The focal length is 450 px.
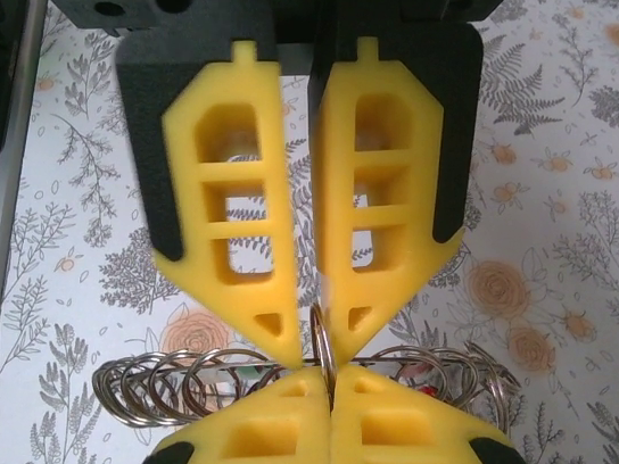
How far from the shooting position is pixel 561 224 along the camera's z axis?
0.315 m

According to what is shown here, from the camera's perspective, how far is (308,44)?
0.354 feet

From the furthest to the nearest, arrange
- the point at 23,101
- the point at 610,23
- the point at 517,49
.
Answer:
the point at 610,23 → the point at 517,49 → the point at 23,101

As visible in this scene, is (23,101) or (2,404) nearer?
(2,404)

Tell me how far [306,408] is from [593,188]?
0.345m

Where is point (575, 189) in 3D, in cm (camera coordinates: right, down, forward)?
(20.4, -3.3, 33.1)

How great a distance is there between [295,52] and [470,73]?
0.049m

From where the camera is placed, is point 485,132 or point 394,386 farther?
point 485,132

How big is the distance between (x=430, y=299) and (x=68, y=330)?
0.222 metres

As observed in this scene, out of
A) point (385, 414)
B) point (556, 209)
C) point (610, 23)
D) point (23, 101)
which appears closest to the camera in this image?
point (385, 414)

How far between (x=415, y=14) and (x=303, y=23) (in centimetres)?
3.2

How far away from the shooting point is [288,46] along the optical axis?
0.354 ft

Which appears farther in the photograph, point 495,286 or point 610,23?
point 610,23

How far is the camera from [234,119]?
83 mm

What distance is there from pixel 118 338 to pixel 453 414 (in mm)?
242

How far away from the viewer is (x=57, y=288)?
281 millimetres

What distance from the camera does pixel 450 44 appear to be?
0.253ft

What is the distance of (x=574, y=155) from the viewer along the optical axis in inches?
13.65

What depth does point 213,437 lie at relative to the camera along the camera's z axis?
6.6 cm

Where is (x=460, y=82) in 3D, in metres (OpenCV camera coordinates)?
(0.028, -0.027, 0.079)

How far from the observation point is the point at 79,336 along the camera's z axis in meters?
0.267

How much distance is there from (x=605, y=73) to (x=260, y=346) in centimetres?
45.1

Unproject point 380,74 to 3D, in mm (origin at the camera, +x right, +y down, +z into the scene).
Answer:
(13, -28, 77)
